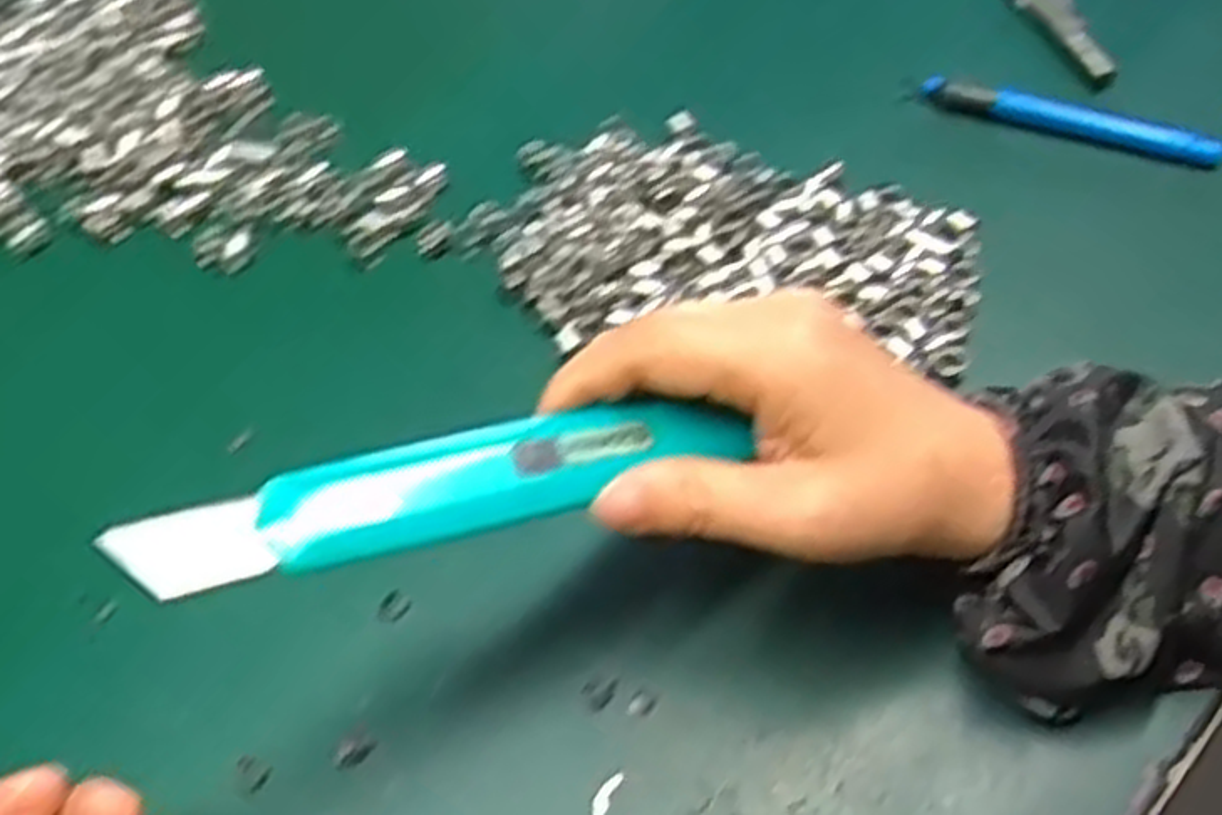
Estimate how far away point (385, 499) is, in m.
0.29
